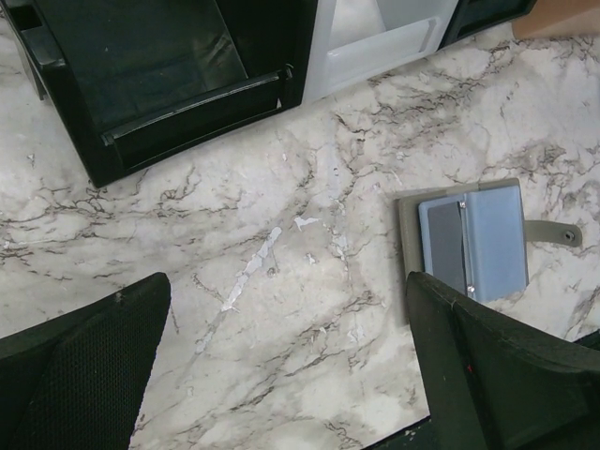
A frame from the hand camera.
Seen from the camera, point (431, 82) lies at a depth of 32.7 cm.
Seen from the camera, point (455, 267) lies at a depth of 32.4 cm.
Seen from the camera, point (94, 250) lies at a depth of 21.4 cm.
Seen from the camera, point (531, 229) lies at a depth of 38.5 cm.
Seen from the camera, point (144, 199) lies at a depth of 22.6 cm.
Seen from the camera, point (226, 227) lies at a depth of 24.8 cm.
